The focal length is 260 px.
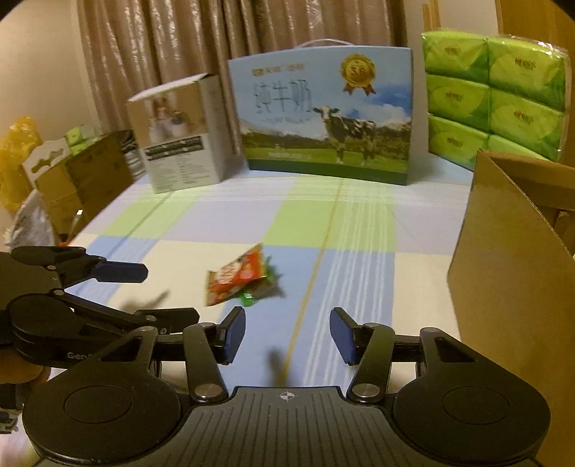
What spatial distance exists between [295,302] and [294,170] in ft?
0.844

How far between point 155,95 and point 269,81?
178 millimetres

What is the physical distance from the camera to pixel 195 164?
16.21 inches

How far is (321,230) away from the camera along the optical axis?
0.304m

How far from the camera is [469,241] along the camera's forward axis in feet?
0.560

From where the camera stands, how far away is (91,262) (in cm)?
18.5

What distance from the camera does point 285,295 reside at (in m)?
0.239

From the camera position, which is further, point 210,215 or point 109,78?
point 109,78

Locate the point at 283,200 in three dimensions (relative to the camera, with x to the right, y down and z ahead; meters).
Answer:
(-0.004, -0.066, 0.364)

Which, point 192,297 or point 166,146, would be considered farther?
point 166,146

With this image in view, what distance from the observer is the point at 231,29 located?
905 mm

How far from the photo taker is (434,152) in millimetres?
437

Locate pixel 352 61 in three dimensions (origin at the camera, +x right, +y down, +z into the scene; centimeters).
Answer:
(8.4, -24.0, 27.7)

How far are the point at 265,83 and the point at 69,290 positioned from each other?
0.404m

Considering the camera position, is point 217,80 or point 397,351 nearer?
point 397,351

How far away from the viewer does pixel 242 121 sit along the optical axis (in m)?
0.402

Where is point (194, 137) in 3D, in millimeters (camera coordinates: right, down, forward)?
(-144, -176, 382)

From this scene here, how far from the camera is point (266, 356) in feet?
0.638

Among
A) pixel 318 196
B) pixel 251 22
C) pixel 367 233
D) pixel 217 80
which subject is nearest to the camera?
pixel 367 233

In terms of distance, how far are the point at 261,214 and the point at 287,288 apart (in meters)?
0.133

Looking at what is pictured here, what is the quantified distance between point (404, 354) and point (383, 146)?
1.063 feet

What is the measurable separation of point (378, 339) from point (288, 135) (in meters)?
0.366

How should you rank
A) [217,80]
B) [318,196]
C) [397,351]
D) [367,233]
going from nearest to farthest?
[397,351]
[367,233]
[318,196]
[217,80]
